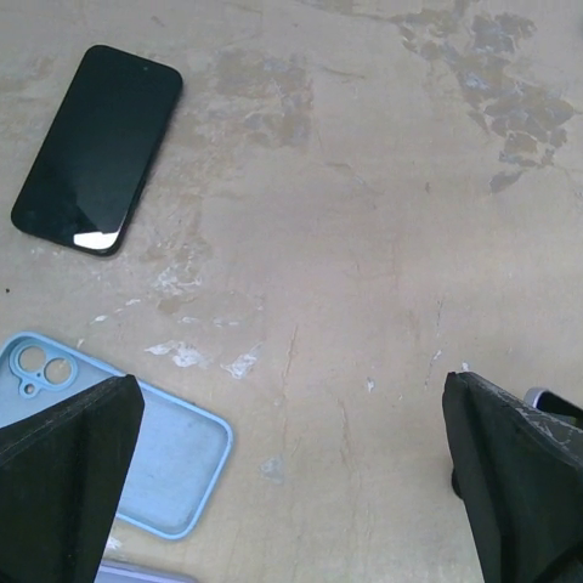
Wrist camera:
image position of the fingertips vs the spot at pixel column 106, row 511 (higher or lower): higher
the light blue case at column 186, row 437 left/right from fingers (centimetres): left by 7.6
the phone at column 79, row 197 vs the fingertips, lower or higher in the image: higher
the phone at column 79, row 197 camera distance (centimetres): 34.3
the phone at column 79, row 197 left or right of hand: left
